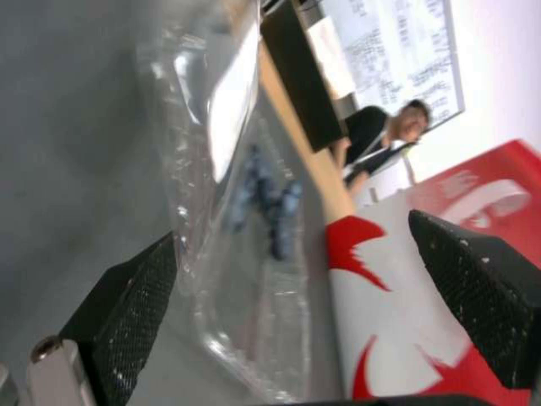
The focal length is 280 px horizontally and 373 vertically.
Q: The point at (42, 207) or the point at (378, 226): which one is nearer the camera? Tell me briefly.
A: Should be the point at (42, 207).
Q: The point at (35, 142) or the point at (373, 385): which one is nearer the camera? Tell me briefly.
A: Should be the point at (35, 142).
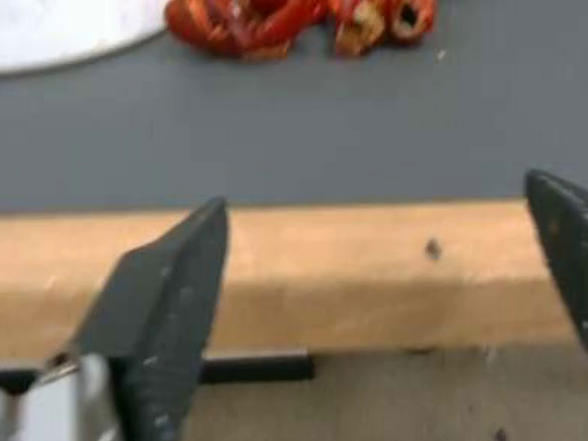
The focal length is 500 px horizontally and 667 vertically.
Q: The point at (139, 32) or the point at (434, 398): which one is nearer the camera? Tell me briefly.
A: Should be the point at (139, 32).
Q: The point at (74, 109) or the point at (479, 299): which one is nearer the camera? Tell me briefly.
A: Should be the point at (479, 299).
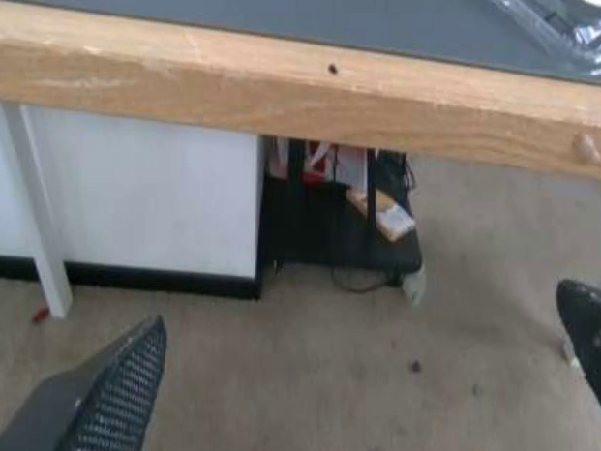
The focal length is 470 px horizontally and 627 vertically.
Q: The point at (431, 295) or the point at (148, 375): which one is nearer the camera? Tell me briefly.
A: Should be the point at (148, 375).
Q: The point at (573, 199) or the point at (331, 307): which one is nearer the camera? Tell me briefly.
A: Should be the point at (331, 307).
